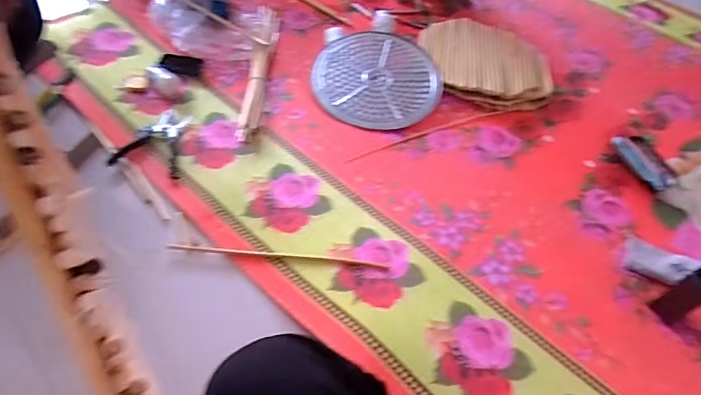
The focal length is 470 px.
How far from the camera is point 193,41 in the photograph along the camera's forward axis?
1.186m

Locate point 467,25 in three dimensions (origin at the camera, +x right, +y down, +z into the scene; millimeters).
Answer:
(324, -475, 1302)

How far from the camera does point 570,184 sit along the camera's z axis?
3.377ft

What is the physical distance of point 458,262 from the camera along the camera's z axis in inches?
35.59

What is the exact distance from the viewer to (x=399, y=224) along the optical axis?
93.1 cm

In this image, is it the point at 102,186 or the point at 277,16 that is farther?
the point at 277,16

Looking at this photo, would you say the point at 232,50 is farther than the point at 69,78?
Yes

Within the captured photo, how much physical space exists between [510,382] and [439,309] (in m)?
0.158

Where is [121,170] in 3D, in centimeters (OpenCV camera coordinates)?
(-46.6, -5.5, 96.0)

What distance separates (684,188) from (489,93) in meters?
0.489

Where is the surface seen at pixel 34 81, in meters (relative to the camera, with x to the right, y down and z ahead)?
(-0.712, -0.260, 1.063)

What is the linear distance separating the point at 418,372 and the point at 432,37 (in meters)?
0.890

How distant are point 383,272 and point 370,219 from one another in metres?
0.122

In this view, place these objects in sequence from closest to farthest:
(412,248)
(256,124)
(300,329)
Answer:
(300,329)
(412,248)
(256,124)

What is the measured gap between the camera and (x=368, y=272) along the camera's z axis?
84.9 cm

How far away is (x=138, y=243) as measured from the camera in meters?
0.839

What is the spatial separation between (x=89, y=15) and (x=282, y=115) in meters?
0.619

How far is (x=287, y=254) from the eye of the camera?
34.17 inches

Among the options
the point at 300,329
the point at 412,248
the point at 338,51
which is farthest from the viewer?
the point at 338,51

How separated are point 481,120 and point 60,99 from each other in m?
0.962

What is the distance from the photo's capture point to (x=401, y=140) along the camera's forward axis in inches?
43.08

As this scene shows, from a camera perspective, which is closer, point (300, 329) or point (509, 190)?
point (300, 329)

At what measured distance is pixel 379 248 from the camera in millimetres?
882
